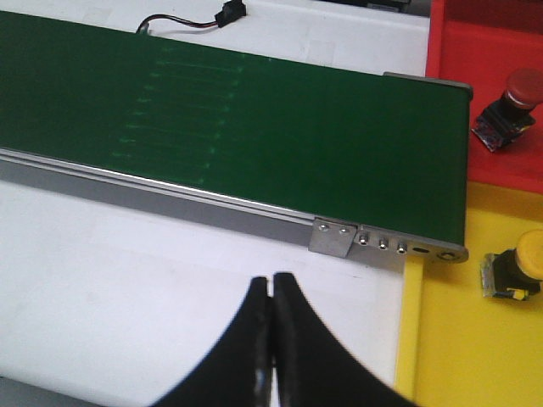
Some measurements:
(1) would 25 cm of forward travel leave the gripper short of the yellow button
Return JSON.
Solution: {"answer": false}
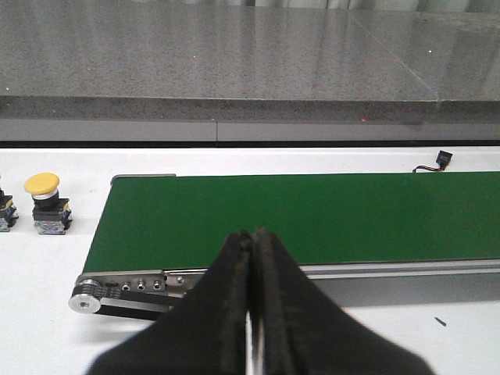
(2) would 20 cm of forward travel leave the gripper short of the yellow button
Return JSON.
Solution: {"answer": true}
